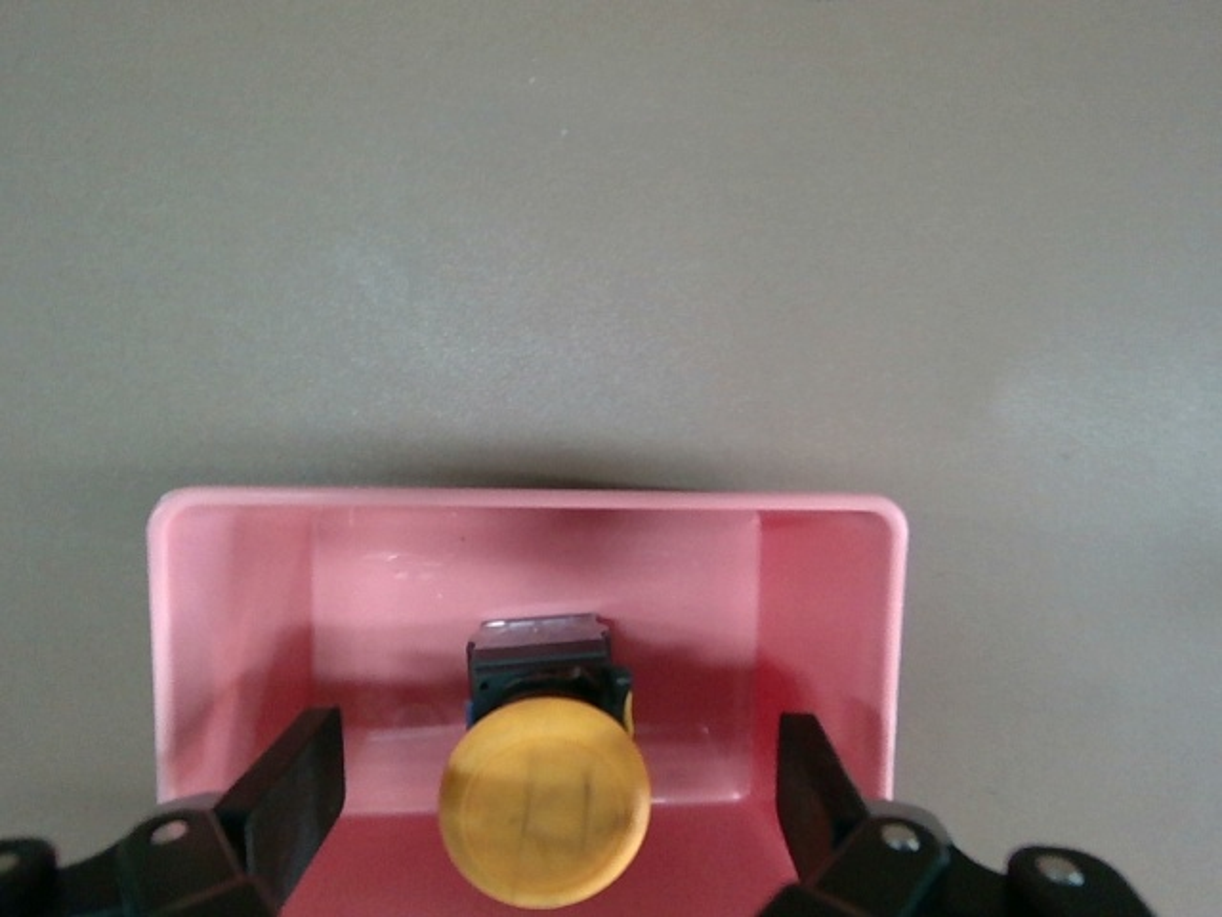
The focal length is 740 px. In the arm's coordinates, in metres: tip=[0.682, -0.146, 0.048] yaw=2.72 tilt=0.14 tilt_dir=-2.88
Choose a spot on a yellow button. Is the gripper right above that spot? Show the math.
Yellow button: pixel (545, 784)
Where the gripper would land: (567, 730)
Offset right in the image ~ -0.006 m
Offset up in the image ~ 0.003 m
Image right, in the arm's axes = (cos(yaw), sin(yaw)) = (cos(2.72), sin(2.72)) = (-0.912, 0.409)
Image up, in the arm's axes = (-sin(yaw), cos(yaw)) = (-0.409, -0.912)
Move = offset right * image right + offset up * image up = -0.006 * (-0.912, 0.409) + 0.003 * (-0.409, -0.912) = (0.004, -0.005) m
Goal = tip + move = (0.682, -0.146) + (0.004, -0.005) = (0.686, -0.151) m
Length of the move = sqrt(0.004**2 + (-0.005)**2) = 0.006 m
Lined up (within 0.02 m)? 0.006 < 0.02, so yes
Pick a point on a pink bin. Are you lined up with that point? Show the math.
Pink bin: pixel (749, 606)
Where the gripper would land: (567, 730)
Offset right in the image ~ 0.057 m
Offset up in the image ~ 0.016 m
Image right, in the arm's axes = (cos(yaw), sin(yaw)) = (cos(2.72), sin(2.72)) = (-0.912, 0.409)
Image up, in the arm's axes = (-sin(yaw), cos(yaw)) = (-0.409, -0.912)
Move = offset right * image right + offset up * image up = 0.057 * (-0.912, 0.409) + 0.016 * (-0.409, -0.912) = (-0.059, 0.009) m
Goal = tip + move = (0.682, -0.146) + (-0.059, 0.009) = (0.623, -0.137) m
Length of the move = sqrt((-0.059)**2 + 0.009**2) = 0.060 m
Lined up (within 0.02 m)? 0.060 >= 0.02, so no
